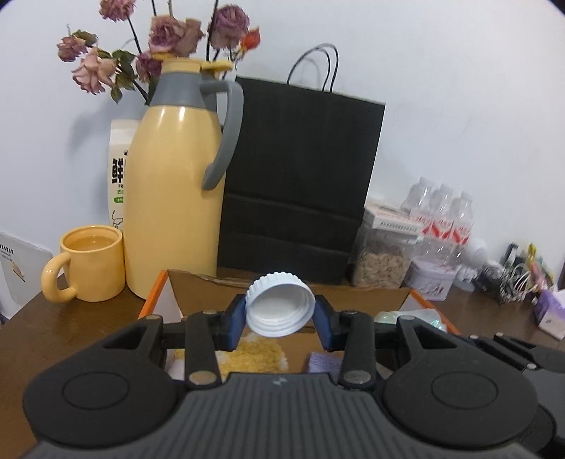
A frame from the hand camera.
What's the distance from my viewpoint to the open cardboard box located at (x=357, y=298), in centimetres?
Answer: Approx. 32.4 cm.
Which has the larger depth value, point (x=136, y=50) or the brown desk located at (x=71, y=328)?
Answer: Point (x=136, y=50).
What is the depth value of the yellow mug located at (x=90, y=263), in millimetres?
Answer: Approx. 263 mm.
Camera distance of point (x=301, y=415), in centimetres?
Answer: Approx. 4.7 cm.
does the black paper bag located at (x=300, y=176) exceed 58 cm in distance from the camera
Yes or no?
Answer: No.
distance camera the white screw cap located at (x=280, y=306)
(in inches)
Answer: Approx. 5.9 in.
